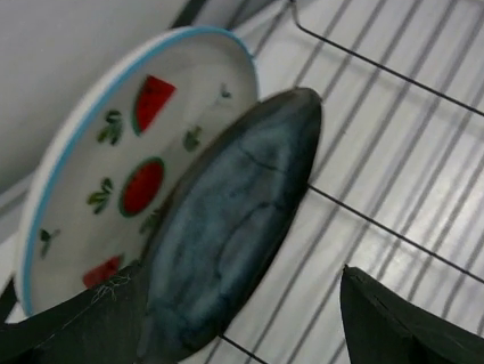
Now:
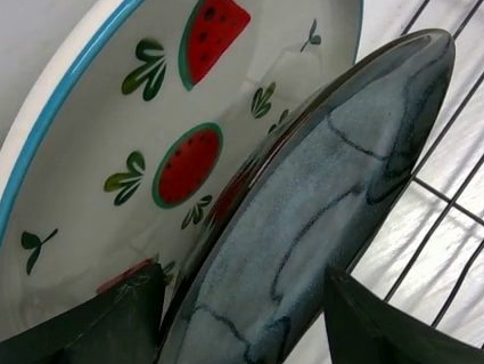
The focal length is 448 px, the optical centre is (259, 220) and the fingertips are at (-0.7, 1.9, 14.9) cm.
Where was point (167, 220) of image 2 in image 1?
[130, 226]
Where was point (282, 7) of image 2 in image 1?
[199, 79]
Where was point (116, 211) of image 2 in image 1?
[95, 218]
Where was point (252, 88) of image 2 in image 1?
[183, 132]
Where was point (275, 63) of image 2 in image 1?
[198, 113]
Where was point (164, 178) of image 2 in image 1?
[126, 196]
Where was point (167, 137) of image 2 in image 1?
[126, 167]
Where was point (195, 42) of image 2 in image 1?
[140, 108]
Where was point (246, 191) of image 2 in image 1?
[175, 198]
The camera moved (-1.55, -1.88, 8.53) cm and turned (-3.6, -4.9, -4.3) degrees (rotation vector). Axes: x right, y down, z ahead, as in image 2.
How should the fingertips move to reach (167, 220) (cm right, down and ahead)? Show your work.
Match in image 1: (130, 226)
Lens distortion: small
Corrected for the turn = (130, 226) rotated by (3.6, 4.9, 4.3) degrees = (171, 190)
Disparity in y = 190 - 220 = -30 px
Pixels from centre = 190 - 220 = -30 px
Depth = (focal length * move down - pixels from centre * move ahead) / disparity = (448 * (-1.88) - (-30) * 8.53) / (-30) = (-842.24 - (-255.9)) / (-30) = -586.34 / (-30) = 19.5 cm
Right of the camera = (x - centre x) * depth / focal length = (167 - 259) * 19.5 / 448 = -4.0 cm
Down from the camera = (y - centre y) * depth / focal length = (220 - 220) * 19.5 / 448 = 0.0 cm
From the fingertips = (right, down, depth) - fingertips = (-4.0, 0.0, 19.5) - (-0.7, 1.9, 14.9) = (-3.3, -1.9, 4.6) cm
Between the fingers? no
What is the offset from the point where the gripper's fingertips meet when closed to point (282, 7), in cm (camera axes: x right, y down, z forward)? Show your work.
Match in image 1: (199, 79)
Lens distortion: small
Corrected for the turn = (199, 79) rotated by (3.6, 4.9, 4.3) degrees = (249, 46)
Disparity in y = 46 - 7 = 39 px
Pixels from centre = 46 - 220 = -174 px
Depth = (focal length * move down - pixels from centre * move ahead) / disparity = (448 * (-1.88) - (-174) * 8.53) / 39 = (-842.24 - (-1484.22)) / 39 = 641.98 / 39 = 16.5 cm
Right of the camera = (x - centre x) * depth / focal length = (282 - 259) * 16.5 / 448 = 0.8 cm
Down from the camera = (y - centre y) * depth / focal length = (7 - 220) * 16.5 / 448 = -7.8 cm
From the fingertips = (right, down, depth) - fingertips = (0.8, -7.8, 16.5) - (-0.7, 1.9, 14.9) = (1.5, -9.7, 1.6) cm
Between the fingers? no
